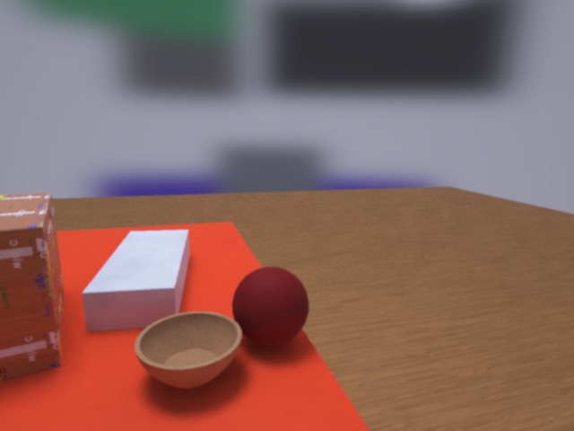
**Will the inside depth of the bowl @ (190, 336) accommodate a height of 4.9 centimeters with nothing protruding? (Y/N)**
N

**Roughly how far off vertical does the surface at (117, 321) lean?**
0°

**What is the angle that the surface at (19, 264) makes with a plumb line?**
0°

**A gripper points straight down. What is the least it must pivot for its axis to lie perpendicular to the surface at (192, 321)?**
69°

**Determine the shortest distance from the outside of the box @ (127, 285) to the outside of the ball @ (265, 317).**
6.4 centimeters

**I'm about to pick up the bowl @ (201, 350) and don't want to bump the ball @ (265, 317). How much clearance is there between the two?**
0.4 centimeters

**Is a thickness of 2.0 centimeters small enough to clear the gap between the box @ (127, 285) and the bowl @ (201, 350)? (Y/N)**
Y

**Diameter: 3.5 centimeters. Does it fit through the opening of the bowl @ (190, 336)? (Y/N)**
Y

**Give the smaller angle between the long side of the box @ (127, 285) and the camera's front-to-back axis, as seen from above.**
11°

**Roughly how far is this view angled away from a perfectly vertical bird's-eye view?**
76°

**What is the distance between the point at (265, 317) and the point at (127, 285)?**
15.5 centimeters

